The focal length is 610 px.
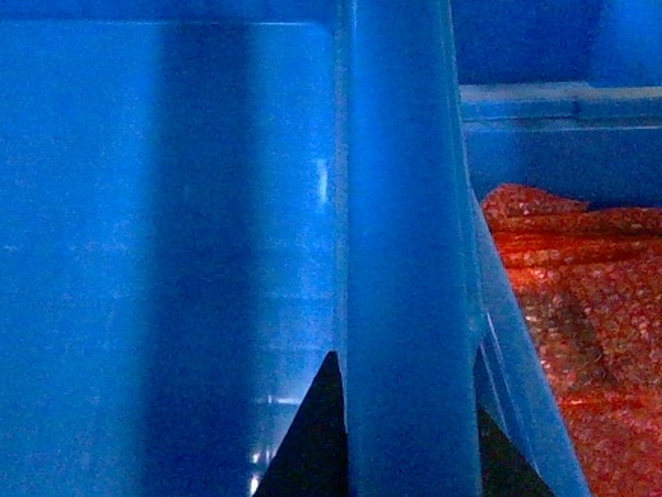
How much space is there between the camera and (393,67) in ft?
0.300

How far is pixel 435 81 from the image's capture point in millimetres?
91

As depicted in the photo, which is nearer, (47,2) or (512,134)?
(47,2)

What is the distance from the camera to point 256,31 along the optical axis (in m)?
0.288

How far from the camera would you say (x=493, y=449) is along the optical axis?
7.6cm

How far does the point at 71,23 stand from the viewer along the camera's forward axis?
0.951ft

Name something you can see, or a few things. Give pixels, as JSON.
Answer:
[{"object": "blue crate", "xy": [620, 79]}]

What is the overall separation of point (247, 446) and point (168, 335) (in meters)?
0.052

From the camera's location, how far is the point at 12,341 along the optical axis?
0.771ft

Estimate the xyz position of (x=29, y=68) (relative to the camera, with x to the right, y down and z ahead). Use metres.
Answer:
(-0.143, -0.085, 0.283)

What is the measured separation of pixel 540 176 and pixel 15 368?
1.125 ft

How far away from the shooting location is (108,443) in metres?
0.219

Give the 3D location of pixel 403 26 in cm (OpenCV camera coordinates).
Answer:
(1.2, -3.6, 9.6)

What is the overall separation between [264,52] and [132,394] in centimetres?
16.4

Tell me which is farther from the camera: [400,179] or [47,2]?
[47,2]

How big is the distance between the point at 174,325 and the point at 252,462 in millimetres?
60

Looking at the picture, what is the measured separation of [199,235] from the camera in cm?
25.3

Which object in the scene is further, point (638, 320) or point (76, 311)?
point (638, 320)
